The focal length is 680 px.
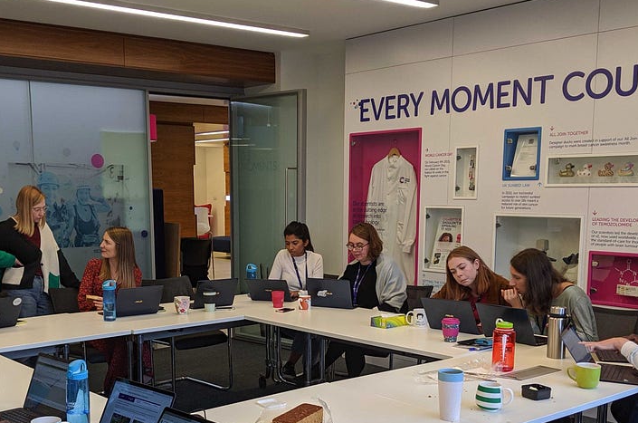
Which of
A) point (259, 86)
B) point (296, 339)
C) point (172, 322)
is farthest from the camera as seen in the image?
point (259, 86)

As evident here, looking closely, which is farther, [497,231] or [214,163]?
[214,163]

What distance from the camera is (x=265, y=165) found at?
7.22 meters

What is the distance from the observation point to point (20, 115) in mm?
5986

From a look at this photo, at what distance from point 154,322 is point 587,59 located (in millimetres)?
3436

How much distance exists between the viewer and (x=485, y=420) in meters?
2.48

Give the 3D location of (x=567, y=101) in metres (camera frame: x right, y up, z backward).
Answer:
(1.76, 0.77, -4.94)

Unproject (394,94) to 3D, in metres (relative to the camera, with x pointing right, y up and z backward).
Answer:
(0.66, 1.03, -6.11)

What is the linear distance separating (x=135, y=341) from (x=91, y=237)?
2210 mm

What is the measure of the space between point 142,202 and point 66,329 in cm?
286

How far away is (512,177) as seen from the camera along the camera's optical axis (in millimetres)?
5254

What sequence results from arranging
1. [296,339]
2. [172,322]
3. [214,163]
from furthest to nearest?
[214,163], [296,339], [172,322]

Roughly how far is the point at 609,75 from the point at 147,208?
14.2 feet

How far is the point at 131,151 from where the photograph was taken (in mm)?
6709

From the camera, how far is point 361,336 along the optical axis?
3970 millimetres

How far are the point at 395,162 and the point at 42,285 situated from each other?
317 cm

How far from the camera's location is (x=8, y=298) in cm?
411

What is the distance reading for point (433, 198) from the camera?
583 centimetres

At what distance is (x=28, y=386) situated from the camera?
2.84 m

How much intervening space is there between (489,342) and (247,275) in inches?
144

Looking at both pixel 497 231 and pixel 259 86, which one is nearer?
pixel 497 231

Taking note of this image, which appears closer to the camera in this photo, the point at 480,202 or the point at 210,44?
the point at 480,202

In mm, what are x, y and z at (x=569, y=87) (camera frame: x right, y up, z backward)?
(1764, 871, -4934)
